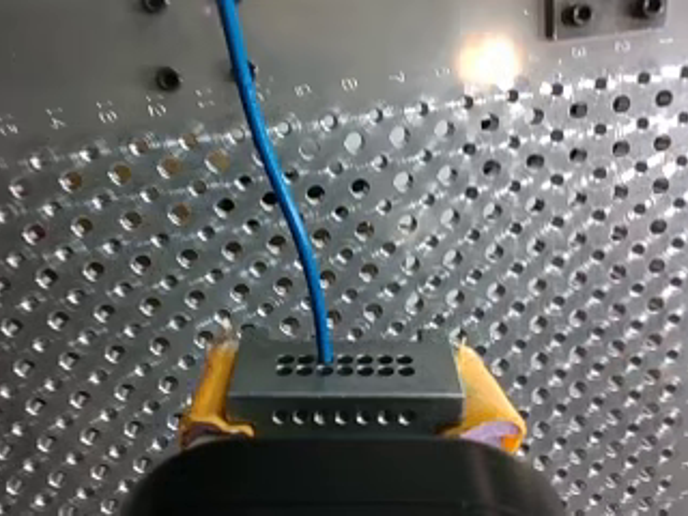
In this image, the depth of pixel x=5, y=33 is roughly 25.2 cm.
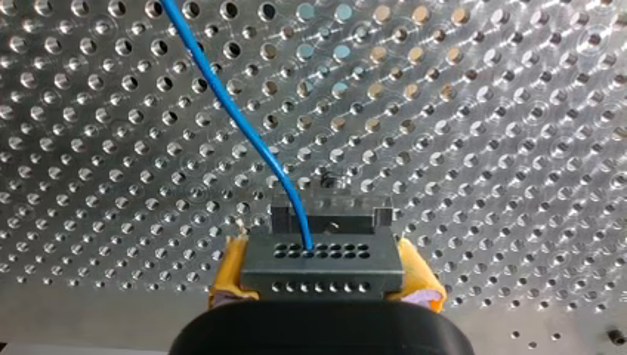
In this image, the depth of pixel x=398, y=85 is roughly 24.9 cm.
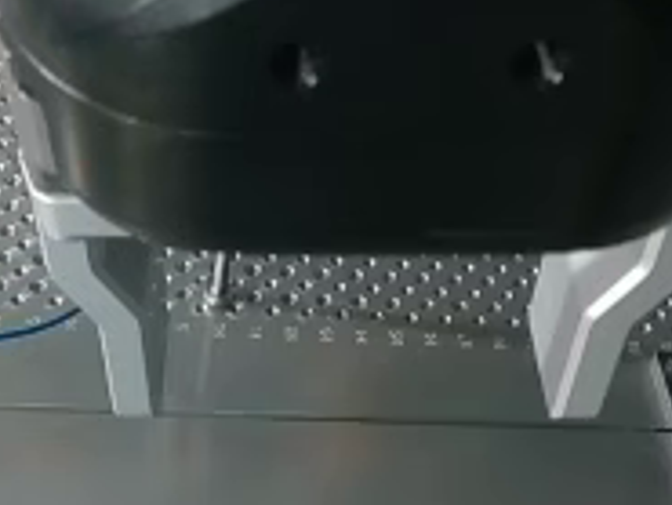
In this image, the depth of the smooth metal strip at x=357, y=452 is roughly 56.2 cm.
